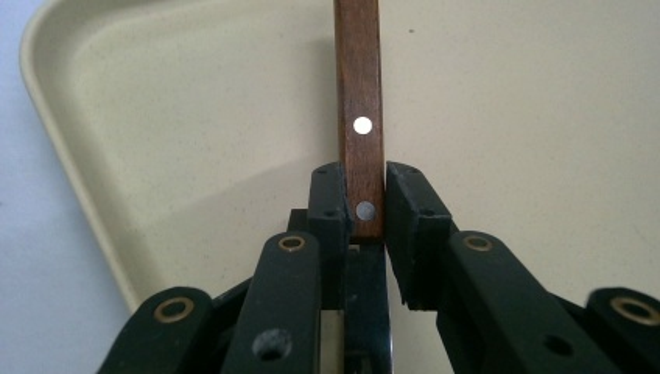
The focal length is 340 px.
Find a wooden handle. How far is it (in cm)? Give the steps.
Position in the image: (354, 145)
Endpoints: (339, 121), (380, 120)
Size in pixels = sqrt((380 - 339)**2 + (121 - 120)**2) = 41 px
Actual size ~ 1.2 cm
Depth = focal length * actual size / size in pixels = 340 * 1.2 / 41 = 10.0 cm
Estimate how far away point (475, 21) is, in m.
0.176
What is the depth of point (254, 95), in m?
0.130
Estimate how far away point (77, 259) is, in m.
0.100
